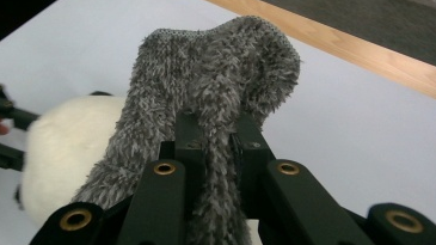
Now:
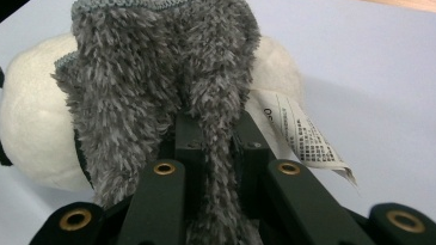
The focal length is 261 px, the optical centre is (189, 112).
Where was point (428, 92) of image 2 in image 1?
[412, 177]
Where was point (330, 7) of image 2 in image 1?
[341, 73]
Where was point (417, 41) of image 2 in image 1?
[411, 124]
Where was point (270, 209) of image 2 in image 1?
on the gripper
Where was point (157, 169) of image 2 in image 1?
on the gripper
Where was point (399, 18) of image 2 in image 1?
[400, 97]
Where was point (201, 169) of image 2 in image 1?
on the gripper
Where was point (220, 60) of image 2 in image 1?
moved
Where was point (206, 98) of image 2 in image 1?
moved
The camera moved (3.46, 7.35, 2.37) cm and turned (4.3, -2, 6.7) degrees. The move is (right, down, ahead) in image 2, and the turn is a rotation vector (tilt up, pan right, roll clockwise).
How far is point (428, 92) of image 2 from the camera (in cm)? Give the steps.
Same point in image 1: (412, 177)
Lens distortion: small
Without the rotation = (412, 177) rotated by (-4.3, 2, -6.7) degrees = (440, 172)
Parallax in y = 172 - 92 = 80 px
Pixels from centre = 172 - 112 = 60 px
Depth = (focal length × move down - pixels from centre × move ahead) / parallax = (261 × 7.35 - 60 × 2.37) / 80 = (1918.35 - 142.2) / 80 = 1776.15 / 80 = 22.2 cm
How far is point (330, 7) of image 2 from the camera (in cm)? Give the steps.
Same point in image 1: (341, 73)
Lens distortion: small
Without the rotation = (341, 73) rotated by (-4.3, 2, -6.7) degrees = (347, 74)
Parallax in y = 74 - 7 = 67 px
Pixels from centre = 74 - 112 = -38 px
Depth = (focal length × move down - pixels from centre × move ahead) / parallax = (261 × 7.35 - (-38) × 2.37) / 67 = (1918.35 - (-90.06)) / 67 = 2008.41 / 67 = 30.0 cm
